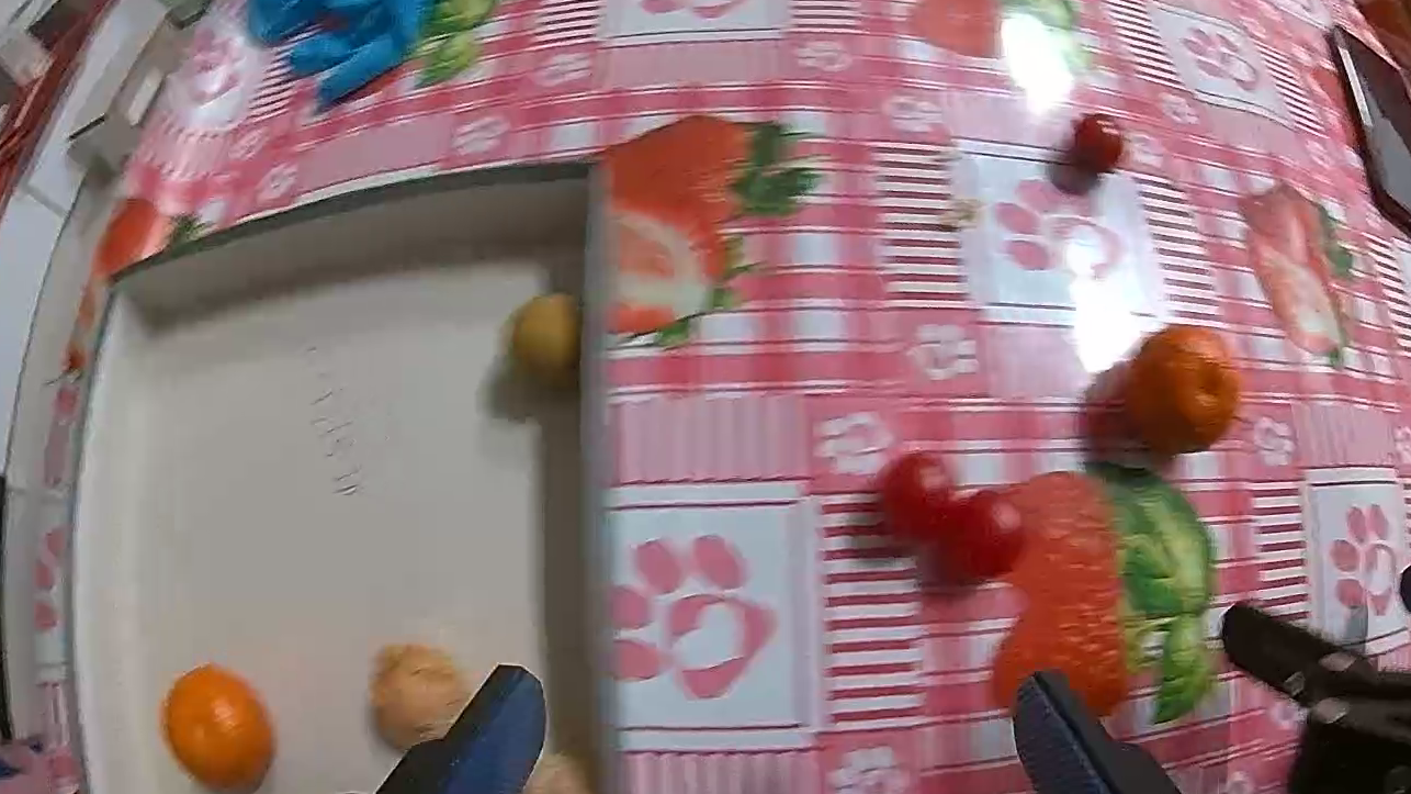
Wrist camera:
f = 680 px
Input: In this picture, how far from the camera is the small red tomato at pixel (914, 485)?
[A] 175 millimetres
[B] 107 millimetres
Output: A
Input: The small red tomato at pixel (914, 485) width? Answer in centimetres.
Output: 2.0 centimetres
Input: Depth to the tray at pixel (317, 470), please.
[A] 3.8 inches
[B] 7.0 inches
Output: B
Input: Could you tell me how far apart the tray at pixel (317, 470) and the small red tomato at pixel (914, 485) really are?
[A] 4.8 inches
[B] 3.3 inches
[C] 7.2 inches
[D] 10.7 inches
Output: C
